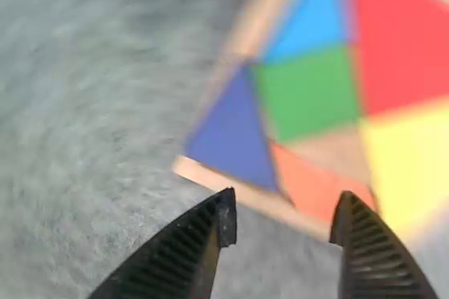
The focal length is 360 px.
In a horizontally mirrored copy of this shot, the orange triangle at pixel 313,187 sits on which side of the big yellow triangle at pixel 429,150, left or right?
right
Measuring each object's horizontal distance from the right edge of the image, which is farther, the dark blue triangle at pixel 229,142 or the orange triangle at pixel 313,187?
the dark blue triangle
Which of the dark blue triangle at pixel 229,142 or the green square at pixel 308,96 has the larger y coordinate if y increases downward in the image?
the dark blue triangle
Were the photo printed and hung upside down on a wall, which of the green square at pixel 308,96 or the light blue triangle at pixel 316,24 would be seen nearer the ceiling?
the green square
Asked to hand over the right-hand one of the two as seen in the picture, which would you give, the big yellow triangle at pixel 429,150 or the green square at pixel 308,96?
the big yellow triangle
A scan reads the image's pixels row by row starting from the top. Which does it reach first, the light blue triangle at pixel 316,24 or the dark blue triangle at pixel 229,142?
the light blue triangle
